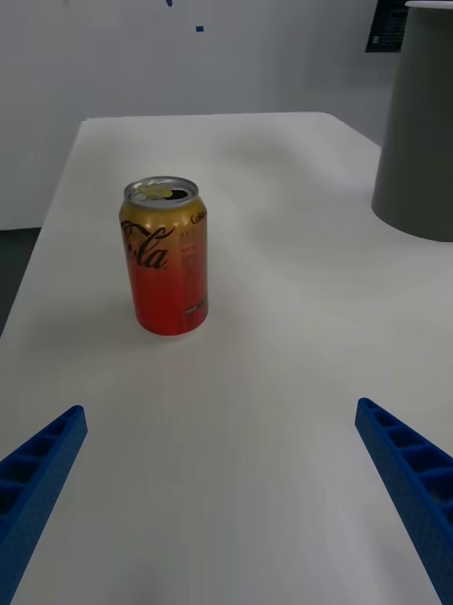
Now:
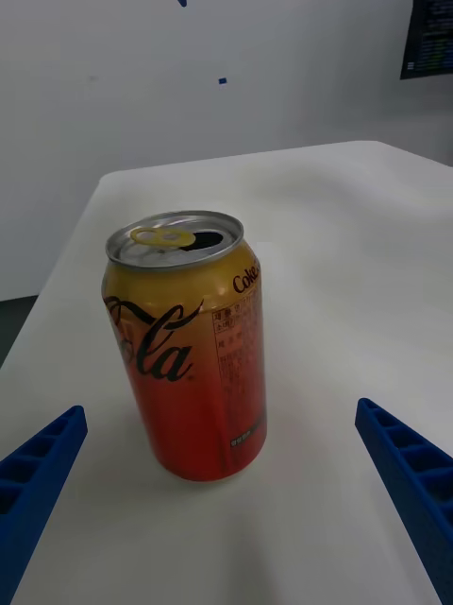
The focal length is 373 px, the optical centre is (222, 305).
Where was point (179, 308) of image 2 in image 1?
[163, 229]
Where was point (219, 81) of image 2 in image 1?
[196, 29]
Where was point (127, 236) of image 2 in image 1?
[135, 188]
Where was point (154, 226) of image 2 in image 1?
[148, 183]
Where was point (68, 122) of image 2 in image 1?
[40, 53]
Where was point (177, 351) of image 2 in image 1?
[160, 252]
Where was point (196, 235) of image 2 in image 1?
[172, 191]
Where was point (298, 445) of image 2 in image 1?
[225, 322]
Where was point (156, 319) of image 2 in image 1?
[150, 234]
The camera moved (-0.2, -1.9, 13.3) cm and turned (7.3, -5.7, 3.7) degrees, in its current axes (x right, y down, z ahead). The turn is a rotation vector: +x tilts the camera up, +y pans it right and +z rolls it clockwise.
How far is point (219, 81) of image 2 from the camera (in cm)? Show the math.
Same point in image 1: (196, 29)
Lens distortion: too large to triangulate
Depth by eye ≈ 132.0 cm
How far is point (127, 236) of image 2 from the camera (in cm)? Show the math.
Same point in image 1: (135, 188)
Lens distortion: small
With the camera's turn undone = (135, 188) rotated by (-7.3, 5.7, -3.7) degrees = (170, 244)
Disparity in x = 170 - 127 = 43 px
Pixels from centre = 170 - 222 = -52 px
Depth = (focal length * move right - pixels from centre * move ahead) / disparity = (373 * (-0.2) - (-52) * 13.3) / 43 = (-74.6 - (-691.6)) / 43 = 617 / 43 = 14.3 cm
